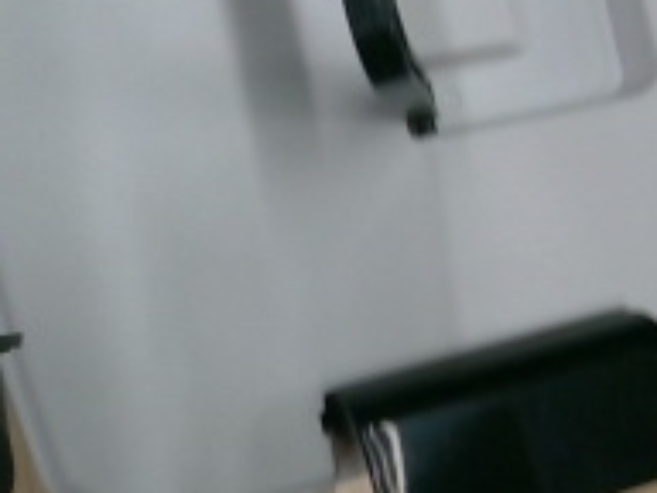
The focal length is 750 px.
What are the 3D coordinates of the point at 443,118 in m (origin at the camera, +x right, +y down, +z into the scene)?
(0.023, -0.025, 0.153)

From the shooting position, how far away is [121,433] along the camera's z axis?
0.431 ft

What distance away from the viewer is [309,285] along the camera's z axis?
0.462 ft

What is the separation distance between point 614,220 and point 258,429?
8.5 centimetres

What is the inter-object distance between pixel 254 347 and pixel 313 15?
0.212 ft

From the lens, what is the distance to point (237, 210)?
0.139 metres

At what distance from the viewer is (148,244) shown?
0.444 ft

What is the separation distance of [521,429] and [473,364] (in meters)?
0.015

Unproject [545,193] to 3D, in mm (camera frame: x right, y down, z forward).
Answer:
(44, -10, 154)

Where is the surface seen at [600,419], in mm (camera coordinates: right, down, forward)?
(50, 32, 136)

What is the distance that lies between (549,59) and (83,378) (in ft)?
0.377

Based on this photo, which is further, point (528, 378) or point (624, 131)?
point (624, 131)

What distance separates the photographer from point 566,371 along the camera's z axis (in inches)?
5.45

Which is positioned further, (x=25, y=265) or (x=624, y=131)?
(x=624, y=131)

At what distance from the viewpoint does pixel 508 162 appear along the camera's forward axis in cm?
15.3

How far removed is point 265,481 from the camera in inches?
5.36

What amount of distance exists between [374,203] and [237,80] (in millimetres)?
35

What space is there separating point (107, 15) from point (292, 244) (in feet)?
0.176

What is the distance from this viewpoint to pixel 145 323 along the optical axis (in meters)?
0.134

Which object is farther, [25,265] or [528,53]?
[528,53]

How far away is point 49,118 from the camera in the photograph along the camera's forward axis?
13.4cm
